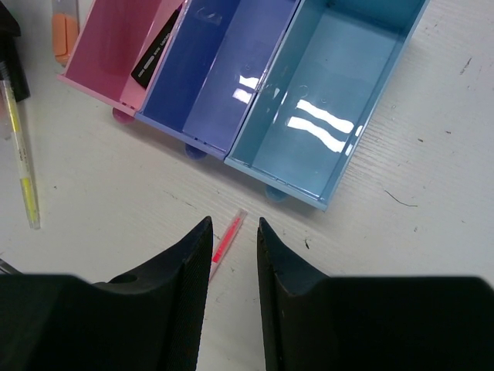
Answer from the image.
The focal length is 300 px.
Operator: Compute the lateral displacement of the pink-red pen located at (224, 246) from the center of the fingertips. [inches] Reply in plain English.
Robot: The arm's lateral step to align the jaws with the pink-red pen located at (224, 246) is 0.6 inches to the left.
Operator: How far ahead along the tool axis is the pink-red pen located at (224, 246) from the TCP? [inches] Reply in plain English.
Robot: Only counting the approach direction, the pink-red pen located at (224, 246) is forward of the fingertip plane by 2.1 inches.
